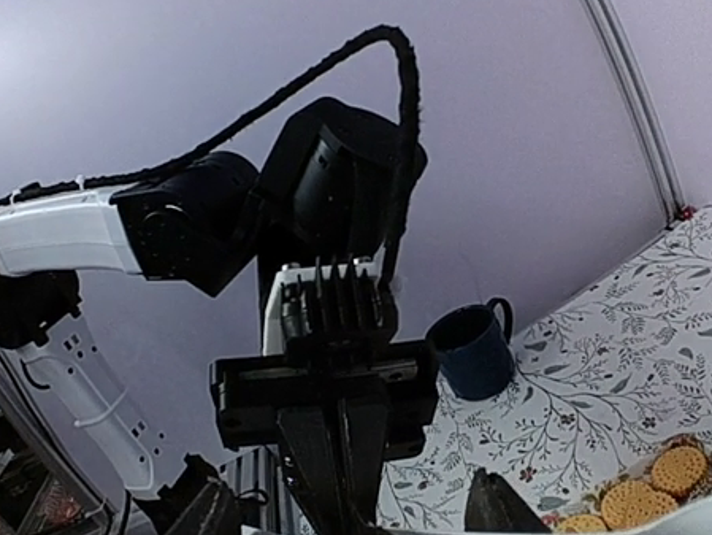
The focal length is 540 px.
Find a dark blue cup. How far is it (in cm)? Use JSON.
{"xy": [470, 357], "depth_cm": 57.9}
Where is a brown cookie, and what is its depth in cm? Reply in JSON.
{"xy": [681, 469], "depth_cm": 34.7}
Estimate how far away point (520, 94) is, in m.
0.699
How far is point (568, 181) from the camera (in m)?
0.731
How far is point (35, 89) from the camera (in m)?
0.608
